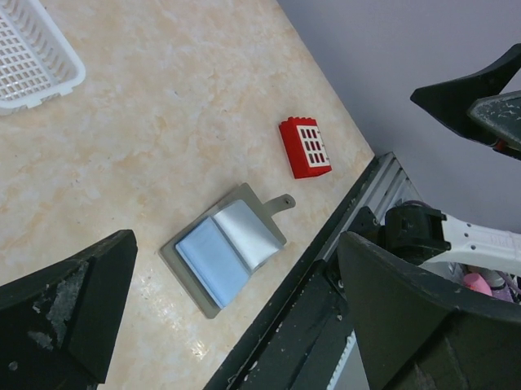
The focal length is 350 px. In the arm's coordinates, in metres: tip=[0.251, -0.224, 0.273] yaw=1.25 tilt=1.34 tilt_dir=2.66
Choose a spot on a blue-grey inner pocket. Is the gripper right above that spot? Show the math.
Blue-grey inner pocket: at (214, 262)
Spot straight below the gripper: (86, 303)
Gap right in the picture ≈ 0.136 m
Gap up in the picture ≈ 0.057 m
Picture right, in the arm's axes = (cos(yaw), sin(yaw)) = (cos(1.25), sin(1.25)) = (0.315, 0.949)
Picture up, in the arm's axes = (-sin(yaw), cos(yaw)) = (-0.949, 0.315)
Move = gap right × picture right + gap up × picture up = 0.136 × (0.315, 0.949) + 0.057 × (-0.949, 0.315) = (-0.011, 0.147) m
Goal = tip + move = (0.251, -0.224) + (-0.011, 0.147) = (0.240, -0.077) m
Distance to move = √((-0.011)² + 0.147²) = 0.147 m
Lined up (within 0.02 m)? 0.147 ≥ 0.02, so no
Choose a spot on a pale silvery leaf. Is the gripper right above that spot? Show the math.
Pale silvery leaf: at (249, 232)
Spot straight below the gripper: (86, 303)
Gap right in the picture ≈ 0.188 m
Gap up in the picture ≈ 0.104 m
Picture right, in the arm's axes = (cos(yaw), sin(yaw)) = (cos(1.25), sin(1.25)) = (0.315, 0.949)
Picture up, in the arm's axes = (-sin(yaw), cos(yaw)) = (-0.949, 0.315)
Move = gap right × picture right + gap up × picture up = 0.188 × (0.315, 0.949) + 0.104 × (-0.949, 0.315) = (-0.039, 0.211) m
Goal = tip + move = (0.251, -0.224) + (-0.039, 0.211) = (0.212, -0.013) m
Distance to move = √((-0.039)² + 0.211²) = 0.215 m
Lined up (within 0.02 m)? 0.215 ≥ 0.02, so no
